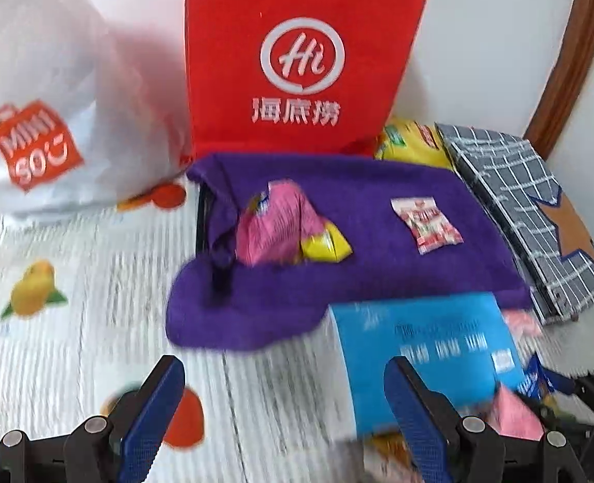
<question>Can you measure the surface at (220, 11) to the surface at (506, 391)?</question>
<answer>0.377 meters</answer>
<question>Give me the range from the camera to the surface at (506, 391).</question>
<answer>0.164 meters</answer>
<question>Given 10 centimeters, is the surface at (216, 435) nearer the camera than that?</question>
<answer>No</answer>
